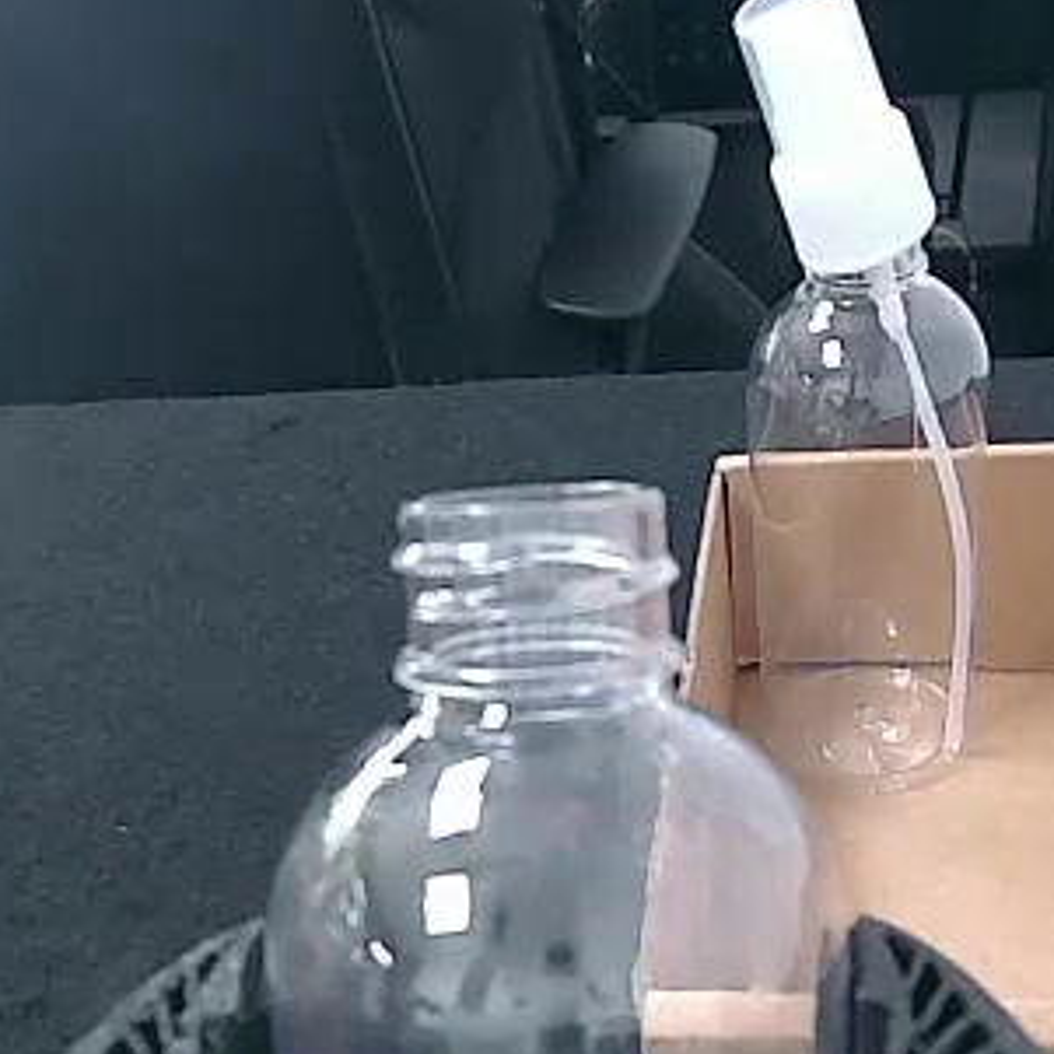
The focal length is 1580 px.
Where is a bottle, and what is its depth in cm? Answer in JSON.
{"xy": [873, 351], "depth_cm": 27.6}
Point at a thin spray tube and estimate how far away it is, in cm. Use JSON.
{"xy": [880, 274], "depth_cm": 27.0}
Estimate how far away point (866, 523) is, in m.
0.297
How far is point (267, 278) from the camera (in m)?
0.787
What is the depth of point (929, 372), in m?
0.280
